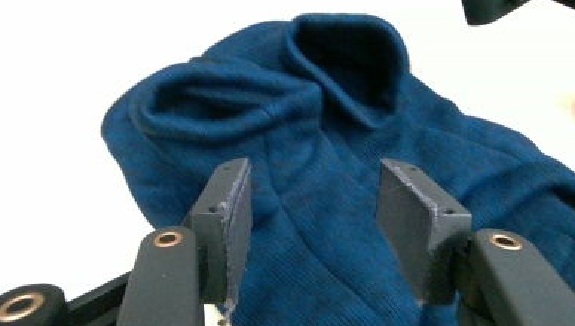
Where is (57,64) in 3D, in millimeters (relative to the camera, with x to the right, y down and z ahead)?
(-172, -73, 239)

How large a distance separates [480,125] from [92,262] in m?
0.253

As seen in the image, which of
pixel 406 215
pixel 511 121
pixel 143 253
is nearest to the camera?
pixel 143 253

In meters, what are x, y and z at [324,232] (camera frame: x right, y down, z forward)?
(0.020, 0.037, 0.172)

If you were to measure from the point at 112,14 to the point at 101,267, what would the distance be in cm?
21.7

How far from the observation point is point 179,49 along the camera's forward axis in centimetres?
25.6

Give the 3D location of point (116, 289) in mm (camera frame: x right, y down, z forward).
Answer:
(-35, 26, 65)

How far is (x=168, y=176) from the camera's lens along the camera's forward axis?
17.3 cm

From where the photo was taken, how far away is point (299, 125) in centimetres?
19.0

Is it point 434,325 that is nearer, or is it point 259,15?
point 434,325

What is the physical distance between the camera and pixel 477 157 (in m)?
0.204

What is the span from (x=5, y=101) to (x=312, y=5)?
0.254 m

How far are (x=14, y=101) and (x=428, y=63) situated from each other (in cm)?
31.3

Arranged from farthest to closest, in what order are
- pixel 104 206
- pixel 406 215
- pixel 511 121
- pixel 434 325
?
pixel 511 121, pixel 104 206, pixel 434 325, pixel 406 215

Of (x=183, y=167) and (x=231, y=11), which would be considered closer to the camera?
(x=183, y=167)

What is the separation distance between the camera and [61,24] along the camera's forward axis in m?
0.263

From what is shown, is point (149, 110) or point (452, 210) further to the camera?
point (149, 110)

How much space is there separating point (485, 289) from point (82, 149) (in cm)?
22.1

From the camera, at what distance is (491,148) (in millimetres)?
210

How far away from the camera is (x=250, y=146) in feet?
0.595

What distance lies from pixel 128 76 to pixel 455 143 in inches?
9.20

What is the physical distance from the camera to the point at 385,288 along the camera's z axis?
0.517 feet

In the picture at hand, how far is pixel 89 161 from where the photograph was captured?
0.198 meters
